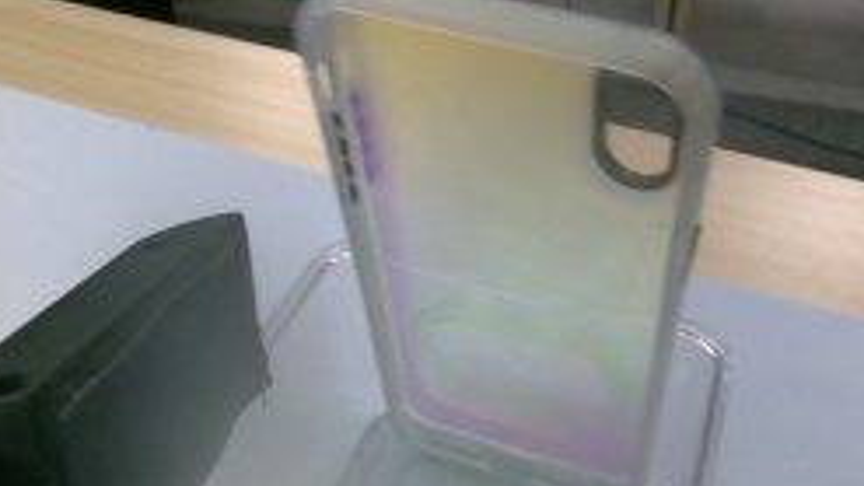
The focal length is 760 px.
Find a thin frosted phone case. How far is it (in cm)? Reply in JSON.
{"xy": [515, 117], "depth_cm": 13.2}
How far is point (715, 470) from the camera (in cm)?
21.9
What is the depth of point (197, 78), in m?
0.404
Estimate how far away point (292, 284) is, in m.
0.268
